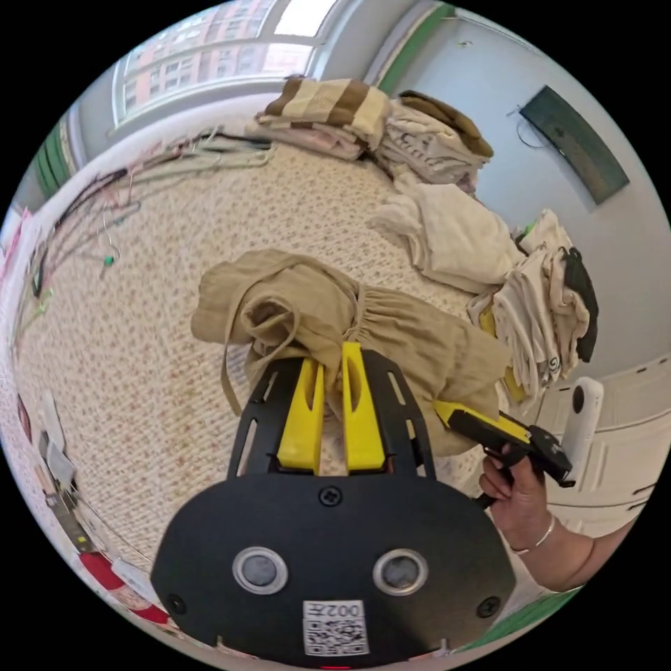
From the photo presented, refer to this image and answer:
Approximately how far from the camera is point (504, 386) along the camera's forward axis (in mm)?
400

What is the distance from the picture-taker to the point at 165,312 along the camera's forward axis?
0.236 meters

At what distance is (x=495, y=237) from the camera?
0.313 m

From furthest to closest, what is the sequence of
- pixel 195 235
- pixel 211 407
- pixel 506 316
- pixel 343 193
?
1. pixel 343 193
2. pixel 506 316
3. pixel 195 235
4. pixel 211 407

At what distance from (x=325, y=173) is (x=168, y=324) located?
50.3 centimetres

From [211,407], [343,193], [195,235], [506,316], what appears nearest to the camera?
[211,407]

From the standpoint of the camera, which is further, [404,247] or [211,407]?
[404,247]

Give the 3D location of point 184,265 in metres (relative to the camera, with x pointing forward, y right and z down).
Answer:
(0.259, -0.261, -0.130)

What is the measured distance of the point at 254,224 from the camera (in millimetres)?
316

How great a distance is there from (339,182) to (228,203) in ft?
0.919

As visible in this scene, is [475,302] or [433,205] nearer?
[433,205]

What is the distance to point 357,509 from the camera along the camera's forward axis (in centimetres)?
4.3

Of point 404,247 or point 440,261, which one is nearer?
point 440,261

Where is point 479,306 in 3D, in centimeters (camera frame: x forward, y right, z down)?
(38.9, 32.9, -8.4)

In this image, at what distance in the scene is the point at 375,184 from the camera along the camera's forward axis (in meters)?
0.450

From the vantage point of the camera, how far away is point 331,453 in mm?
260

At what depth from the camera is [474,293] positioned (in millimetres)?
421

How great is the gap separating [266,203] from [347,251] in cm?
20.3

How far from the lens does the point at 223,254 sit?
28.5 centimetres

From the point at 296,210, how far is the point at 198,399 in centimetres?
39.0

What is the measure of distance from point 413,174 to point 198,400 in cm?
62.9

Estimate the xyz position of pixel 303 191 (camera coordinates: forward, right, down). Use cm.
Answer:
(37.0, -8.0, -34.4)

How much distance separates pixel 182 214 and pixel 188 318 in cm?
24.5
